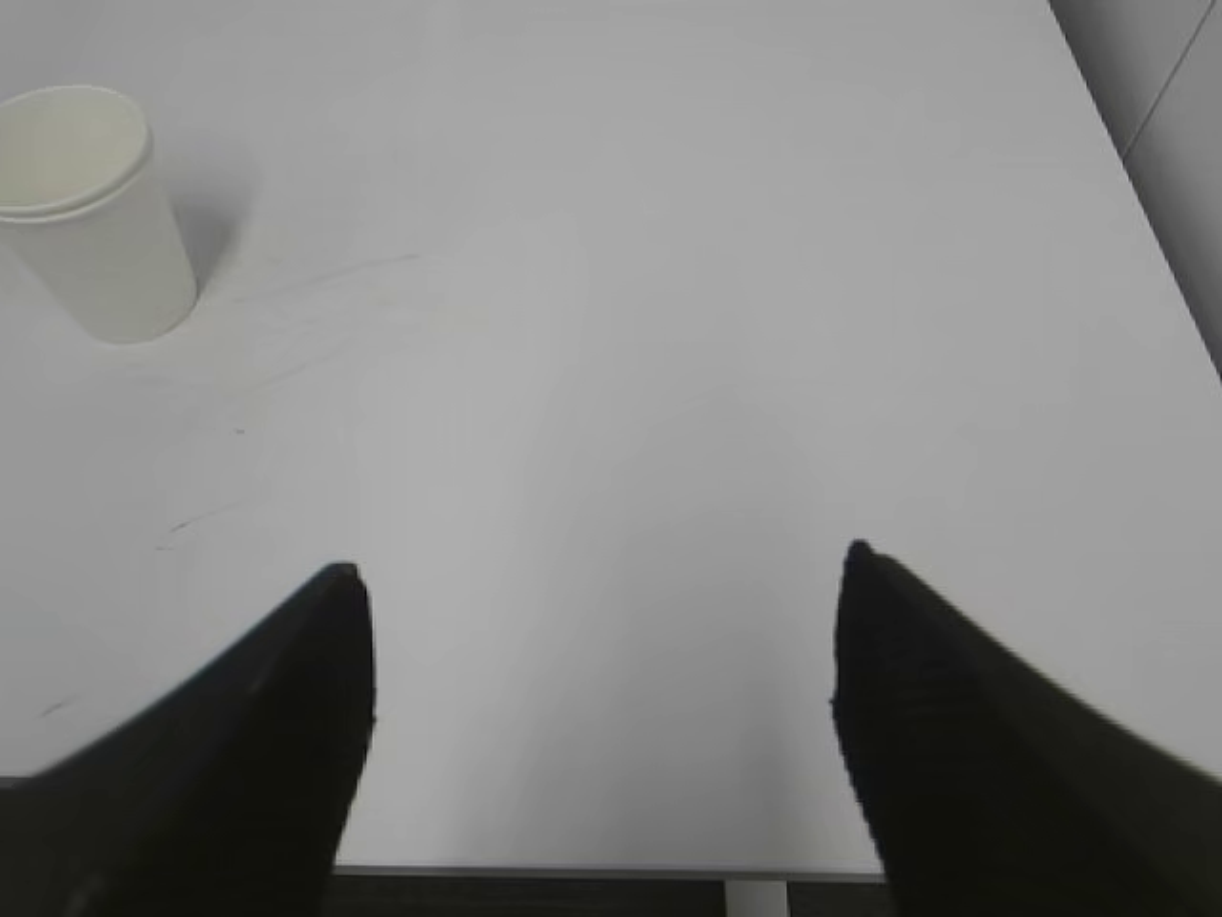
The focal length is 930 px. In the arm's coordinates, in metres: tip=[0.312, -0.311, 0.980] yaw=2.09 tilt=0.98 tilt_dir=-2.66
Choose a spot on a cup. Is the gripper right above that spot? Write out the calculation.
Cup: at (92, 207)
Spot straight below the gripper: (567, 855)
Error right in the image: about -0.177 m
Error up in the image: about 0.214 m
Image right, in the arm's axes = (cos(yaw), sin(yaw)) = (cos(2.09), sin(2.09)) = (-0.496, 0.868)
Image up, in the arm's axes = (-sin(yaw), cos(yaw)) = (-0.868, -0.496)
Move = error right * image right + error up * image up = -0.177 * (-0.496, 0.868) + 0.214 * (-0.868, -0.496) = (-0.098, -0.260) m
New position = tip + move = (0.312, -0.311) + (-0.098, -0.260) = (0.214, -0.571) m
Distance to move = sqrt((-0.098)^2 + (-0.260)^2) = 0.278 m
Lined up (within 0.02 m)? 0.278 >= 0.02, so no
